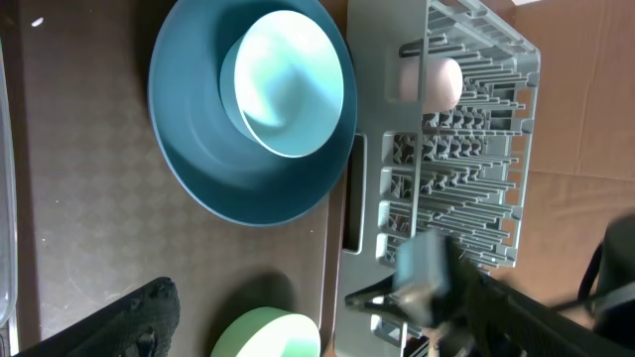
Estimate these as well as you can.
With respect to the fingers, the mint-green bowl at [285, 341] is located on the left.
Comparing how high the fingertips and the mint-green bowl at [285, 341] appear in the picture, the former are higher.
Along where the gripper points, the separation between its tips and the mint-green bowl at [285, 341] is 6.5in.
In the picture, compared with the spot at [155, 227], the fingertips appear lower.
